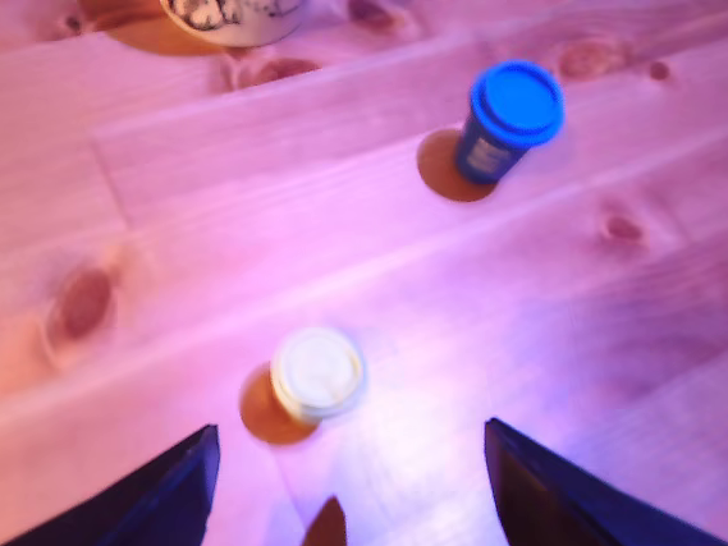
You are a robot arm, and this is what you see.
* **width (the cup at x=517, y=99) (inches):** 1.3
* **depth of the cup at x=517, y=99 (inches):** 8.6
